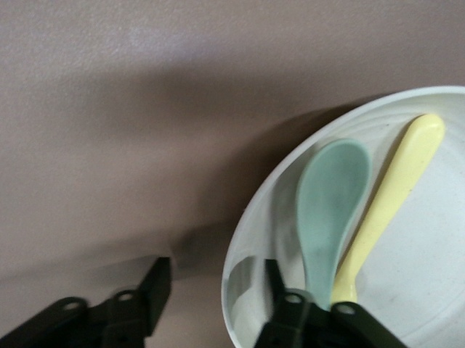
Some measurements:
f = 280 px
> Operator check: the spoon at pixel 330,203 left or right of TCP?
Right
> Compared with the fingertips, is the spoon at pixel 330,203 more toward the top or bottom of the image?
Top
